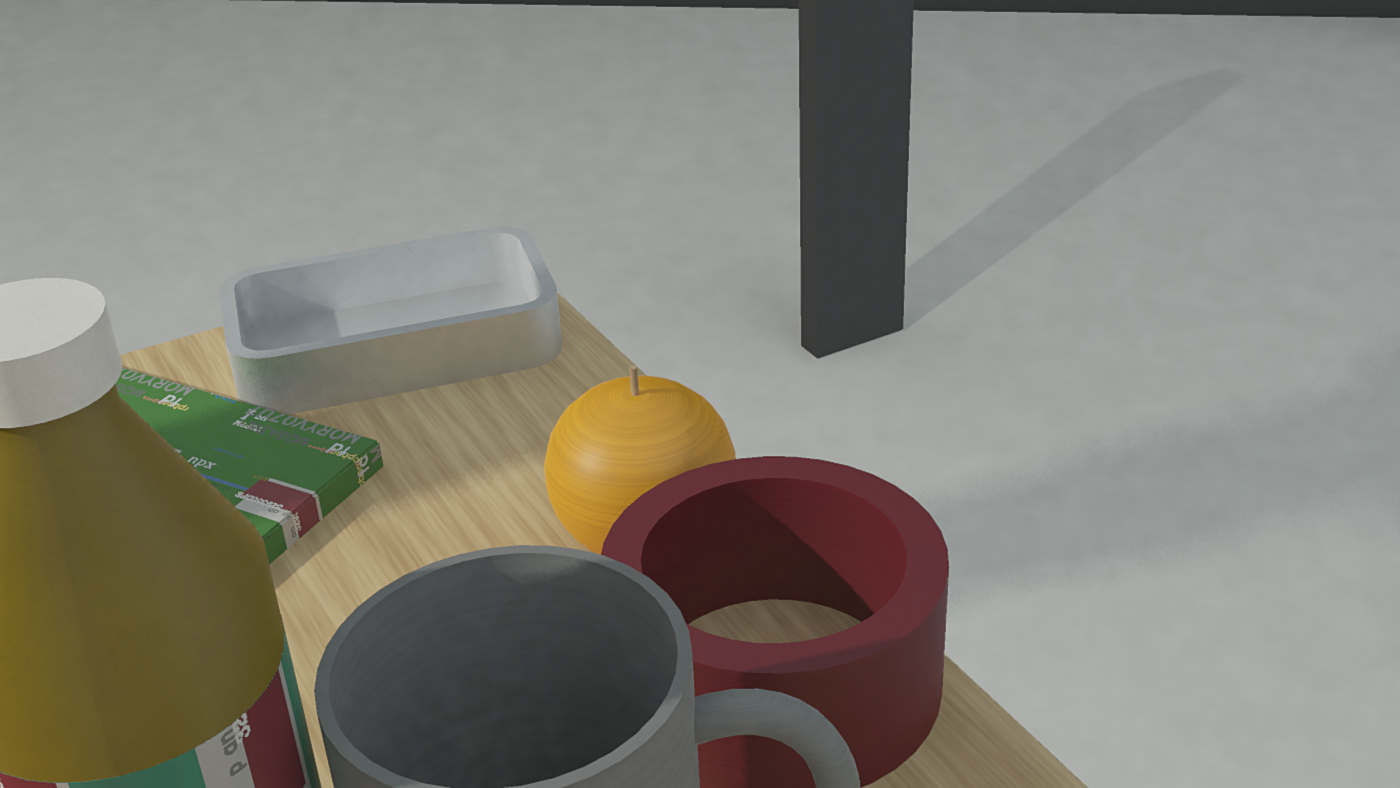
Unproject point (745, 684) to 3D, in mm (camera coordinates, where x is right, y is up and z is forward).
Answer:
(12, -76, 418)

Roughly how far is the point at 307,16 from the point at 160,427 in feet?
10.11

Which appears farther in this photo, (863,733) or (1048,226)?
(1048,226)

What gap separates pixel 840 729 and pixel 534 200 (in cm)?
227.8

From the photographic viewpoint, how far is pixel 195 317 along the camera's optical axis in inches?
92.65

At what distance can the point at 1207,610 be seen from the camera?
1712 mm

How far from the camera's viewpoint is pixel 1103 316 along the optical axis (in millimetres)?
2250

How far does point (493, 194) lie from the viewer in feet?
8.77

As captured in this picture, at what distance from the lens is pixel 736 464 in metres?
0.49

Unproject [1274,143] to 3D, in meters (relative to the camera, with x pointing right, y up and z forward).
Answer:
(0.979, 0.427, 2.722)

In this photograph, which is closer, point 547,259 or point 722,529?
point 722,529

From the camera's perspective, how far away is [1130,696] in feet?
5.27

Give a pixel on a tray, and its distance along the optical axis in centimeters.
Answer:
[387, 302], 68.7 centimeters

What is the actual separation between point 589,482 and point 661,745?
0.18 metres

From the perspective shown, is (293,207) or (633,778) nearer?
(633,778)

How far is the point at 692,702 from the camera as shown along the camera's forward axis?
0.34 metres

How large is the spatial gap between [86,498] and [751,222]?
229.0 cm

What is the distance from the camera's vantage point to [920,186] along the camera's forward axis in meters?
2.63
